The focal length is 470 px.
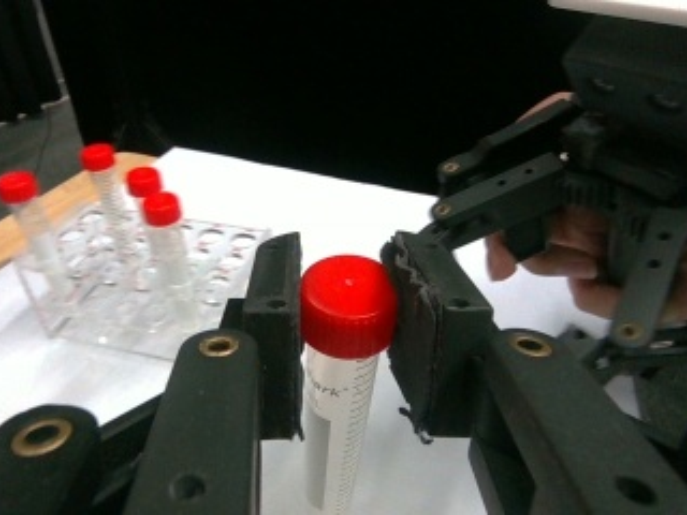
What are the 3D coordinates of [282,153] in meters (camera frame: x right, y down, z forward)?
(-0.159, -0.267, 1.189)

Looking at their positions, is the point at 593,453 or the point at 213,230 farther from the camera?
the point at 213,230

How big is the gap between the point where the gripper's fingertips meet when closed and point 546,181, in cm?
10.6

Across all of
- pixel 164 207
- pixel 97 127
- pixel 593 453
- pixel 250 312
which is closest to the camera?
pixel 593 453

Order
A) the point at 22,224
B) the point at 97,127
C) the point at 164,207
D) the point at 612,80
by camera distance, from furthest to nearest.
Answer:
the point at 97,127 → the point at 22,224 → the point at 164,207 → the point at 612,80

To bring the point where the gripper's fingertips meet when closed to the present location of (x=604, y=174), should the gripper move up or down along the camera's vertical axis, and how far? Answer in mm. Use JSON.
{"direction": "up", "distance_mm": 37}

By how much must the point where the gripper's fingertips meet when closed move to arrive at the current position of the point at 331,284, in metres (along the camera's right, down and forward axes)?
(-0.002, -0.003, -0.026)

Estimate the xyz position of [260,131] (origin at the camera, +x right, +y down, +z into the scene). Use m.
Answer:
(-0.215, -0.324, 1.192)

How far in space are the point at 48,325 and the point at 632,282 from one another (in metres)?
0.349

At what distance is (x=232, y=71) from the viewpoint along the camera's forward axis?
3.742ft

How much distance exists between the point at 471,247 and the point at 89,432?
16.41 inches

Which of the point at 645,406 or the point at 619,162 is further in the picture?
the point at 645,406

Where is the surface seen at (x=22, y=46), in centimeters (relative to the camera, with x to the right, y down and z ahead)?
(-146.1, -96.5, 198.9)

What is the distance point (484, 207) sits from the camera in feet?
0.592

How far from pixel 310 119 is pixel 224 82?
27.4 cm

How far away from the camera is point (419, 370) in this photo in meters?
0.080

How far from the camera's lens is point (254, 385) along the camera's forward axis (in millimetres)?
61

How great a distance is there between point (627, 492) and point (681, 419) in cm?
31.5

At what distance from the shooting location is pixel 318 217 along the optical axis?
0.471 metres

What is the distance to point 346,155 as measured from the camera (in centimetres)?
109.2

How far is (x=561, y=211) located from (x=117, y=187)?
0.886ft

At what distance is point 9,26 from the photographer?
1.902m

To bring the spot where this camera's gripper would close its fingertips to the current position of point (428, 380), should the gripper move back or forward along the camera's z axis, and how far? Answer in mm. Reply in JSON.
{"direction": "back", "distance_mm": 36}

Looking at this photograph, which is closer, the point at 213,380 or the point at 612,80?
the point at 213,380

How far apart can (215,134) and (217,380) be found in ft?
4.357

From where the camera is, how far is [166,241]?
0.836ft

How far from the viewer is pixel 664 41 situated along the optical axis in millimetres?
143
